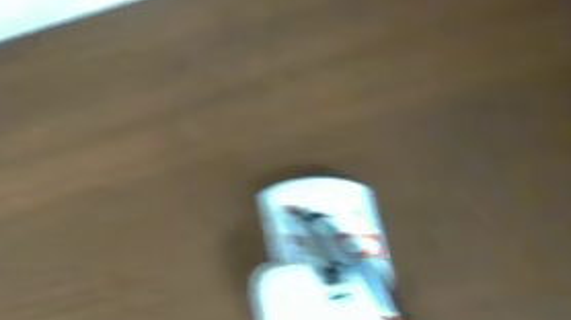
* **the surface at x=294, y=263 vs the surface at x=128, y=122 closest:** surface at x=294, y=263
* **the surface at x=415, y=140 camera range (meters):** 0.492
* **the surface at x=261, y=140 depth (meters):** 0.497
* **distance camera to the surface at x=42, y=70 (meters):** 0.529
